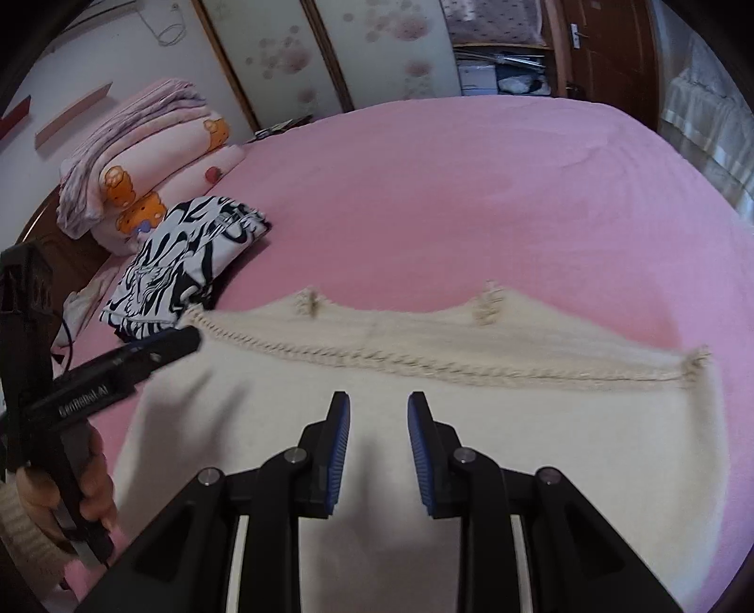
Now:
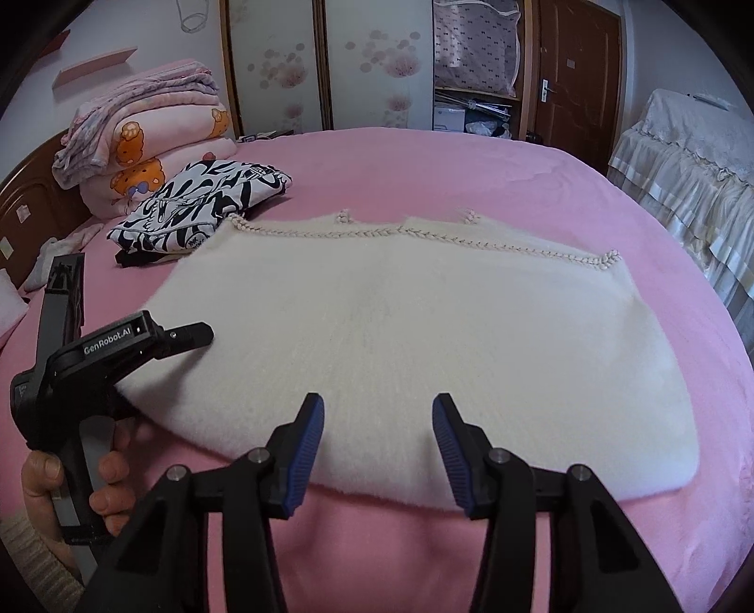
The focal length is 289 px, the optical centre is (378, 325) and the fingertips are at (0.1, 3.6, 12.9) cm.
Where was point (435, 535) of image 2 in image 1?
out of view
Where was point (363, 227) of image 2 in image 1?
[325, 335]
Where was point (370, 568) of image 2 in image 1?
out of view
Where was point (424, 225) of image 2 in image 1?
[403, 338]
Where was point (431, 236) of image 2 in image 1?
[409, 368]
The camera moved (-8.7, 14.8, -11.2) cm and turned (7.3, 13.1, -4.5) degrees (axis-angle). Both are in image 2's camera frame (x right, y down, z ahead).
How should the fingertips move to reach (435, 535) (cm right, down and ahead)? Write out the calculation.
Same point in image 1: out of view, so can't triangulate
Depth: about 12.5 cm
Right of the camera: about 3.1 cm
Down from the camera: about 11.5 cm
Offset = (right, down, depth) - fingertips = (3.1, 11.5, 12.5) - (0.1, 3.6, 12.9) = (3.0, 7.9, -0.4) cm
Between the fingers? no
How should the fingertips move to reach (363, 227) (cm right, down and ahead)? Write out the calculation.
Same point in image 1: (325, 335)
Lens distortion: small
Corrected for the turn = (325, 335) rotated by (-7.3, -13.1, 4.5) degrees = (249, 367)
Shift in y = 367 - 227 = 140 px
Pixels from centre = 367 - 325 = 42 px
Depth = (focal length * move down - pixels from centre * move ahead) / shift = (289 * 14.8 - 42 * (-11.2)) / 140 = (4277.2 - (-470.4)) / 140 = 4747.6 / 140 = 33.9 cm
Right of the camera: about -1.8 cm
Down from the camera: about -11.9 cm
Offset = (right, down, depth) - fingertips = (-1.8, -11.9, 33.9) - (0.1, 3.6, 12.9) = (-1.9, -15.5, 21.0) cm
Between the fingers? no
